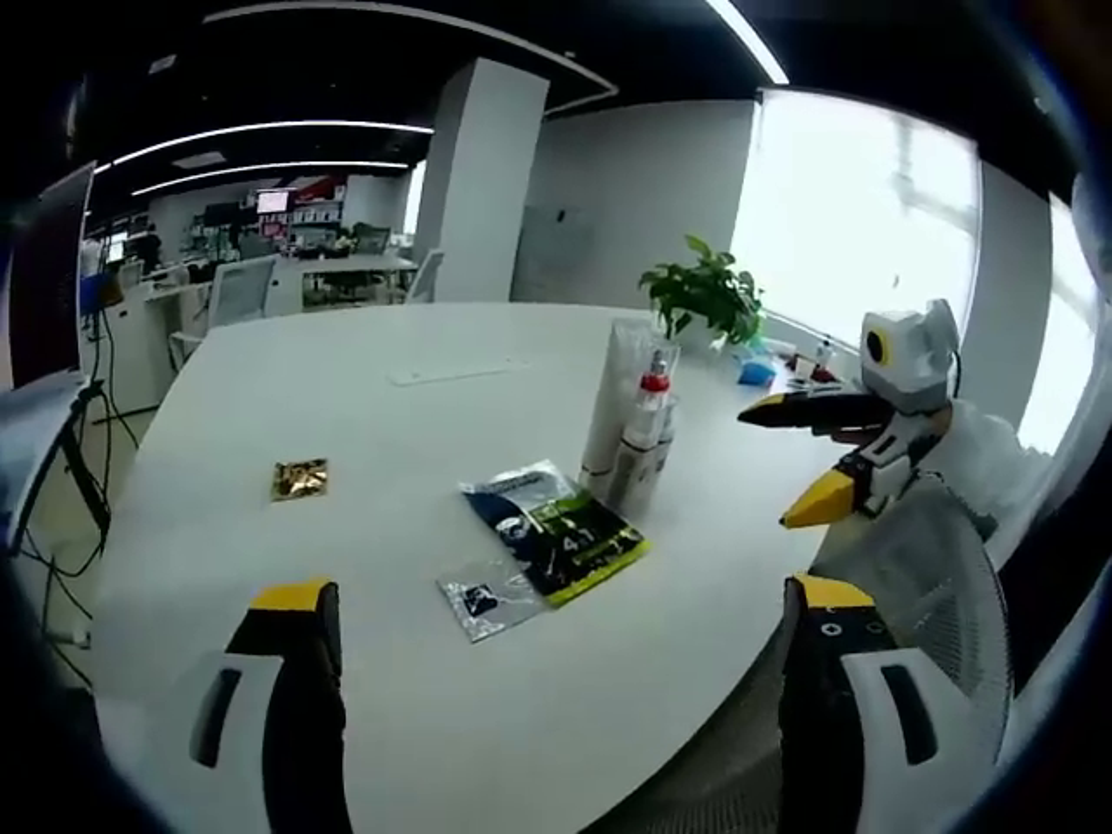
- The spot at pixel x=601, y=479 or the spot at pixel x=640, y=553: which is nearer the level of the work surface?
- the spot at pixel x=640, y=553
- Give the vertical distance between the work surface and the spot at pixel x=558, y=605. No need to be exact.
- 0cm
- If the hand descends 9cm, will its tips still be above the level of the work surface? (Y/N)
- Y
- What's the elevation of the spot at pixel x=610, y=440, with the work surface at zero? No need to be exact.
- 7cm
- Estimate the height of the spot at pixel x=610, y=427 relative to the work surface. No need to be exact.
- 9cm
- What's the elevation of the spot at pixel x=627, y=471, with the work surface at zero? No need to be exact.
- 6cm
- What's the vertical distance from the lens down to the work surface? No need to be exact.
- 24cm
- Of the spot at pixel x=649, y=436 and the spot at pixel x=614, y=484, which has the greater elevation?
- the spot at pixel x=649, y=436
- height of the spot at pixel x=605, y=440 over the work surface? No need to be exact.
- 7cm
